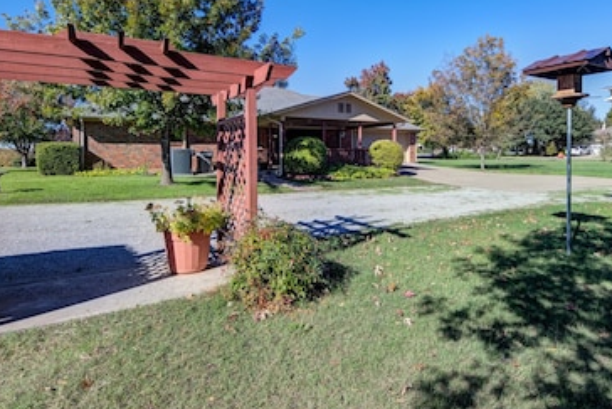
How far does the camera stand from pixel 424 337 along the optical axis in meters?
3.54

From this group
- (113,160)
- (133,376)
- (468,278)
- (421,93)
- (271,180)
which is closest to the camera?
(133,376)

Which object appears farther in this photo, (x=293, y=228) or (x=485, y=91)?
(x=485, y=91)

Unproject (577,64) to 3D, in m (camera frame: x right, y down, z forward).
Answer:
(3.64, -1.89, 5.32)

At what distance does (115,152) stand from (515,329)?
21477mm

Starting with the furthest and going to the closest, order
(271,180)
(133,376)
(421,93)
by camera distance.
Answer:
(421,93), (271,180), (133,376)

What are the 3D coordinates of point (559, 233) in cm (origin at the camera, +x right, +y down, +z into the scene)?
(426, 44, 701)

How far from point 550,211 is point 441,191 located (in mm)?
5386

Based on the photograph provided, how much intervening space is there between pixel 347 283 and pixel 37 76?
4.16 metres

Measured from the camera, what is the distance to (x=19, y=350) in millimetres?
3426

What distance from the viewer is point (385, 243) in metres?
6.51

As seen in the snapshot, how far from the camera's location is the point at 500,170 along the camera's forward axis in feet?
85.5

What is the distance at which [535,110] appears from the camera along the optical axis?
5181 centimetres

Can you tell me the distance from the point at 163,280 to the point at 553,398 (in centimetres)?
405

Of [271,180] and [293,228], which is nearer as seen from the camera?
[293,228]

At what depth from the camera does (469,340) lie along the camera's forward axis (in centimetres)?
346

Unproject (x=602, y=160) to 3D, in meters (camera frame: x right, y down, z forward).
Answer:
(31.61, -4.85, 43.38)

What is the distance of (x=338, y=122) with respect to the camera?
2064 centimetres

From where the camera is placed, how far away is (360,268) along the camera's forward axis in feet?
17.2

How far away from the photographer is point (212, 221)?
17.3 ft

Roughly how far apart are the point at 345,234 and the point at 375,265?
2083 millimetres

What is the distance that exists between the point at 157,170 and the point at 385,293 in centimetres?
1944

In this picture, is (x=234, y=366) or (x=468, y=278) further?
(x=468, y=278)
